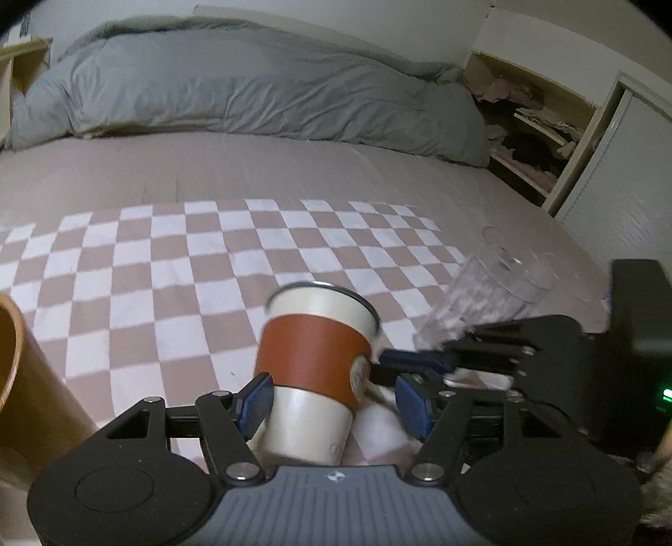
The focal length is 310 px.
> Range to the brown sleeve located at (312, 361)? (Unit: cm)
The depth is 16.3 centimeters.
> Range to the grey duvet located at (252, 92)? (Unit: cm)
The depth is 72.4 centimeters.
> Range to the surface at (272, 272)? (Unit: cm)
The depth is 30.1 centimeters.
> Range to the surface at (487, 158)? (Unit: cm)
The depth is 128.1 centimeters.
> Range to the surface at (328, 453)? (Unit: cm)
The depth is 14.7 centimeters.
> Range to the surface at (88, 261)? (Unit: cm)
The depth is 23.2 centimeters.
